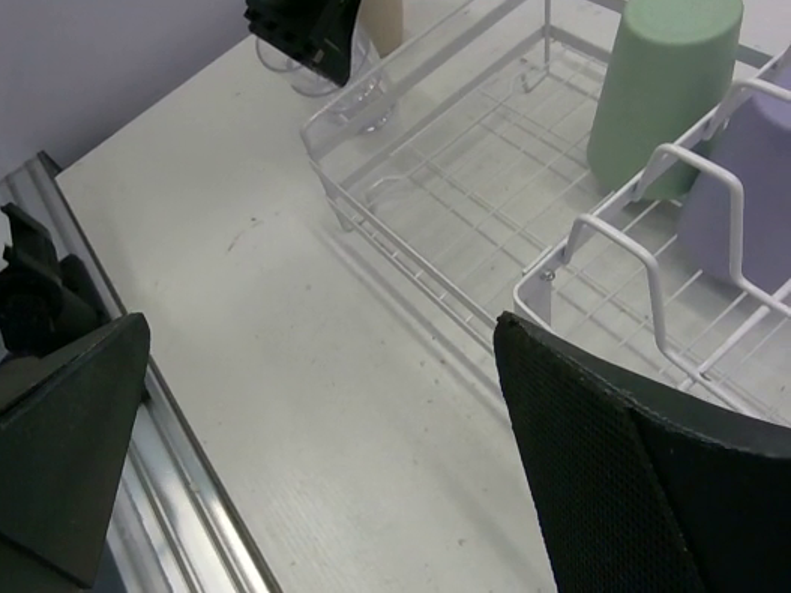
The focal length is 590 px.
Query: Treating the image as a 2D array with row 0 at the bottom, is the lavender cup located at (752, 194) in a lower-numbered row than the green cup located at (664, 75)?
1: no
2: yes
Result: 2
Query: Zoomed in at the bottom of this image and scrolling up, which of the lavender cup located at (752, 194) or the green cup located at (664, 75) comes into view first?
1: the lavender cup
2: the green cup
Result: 1
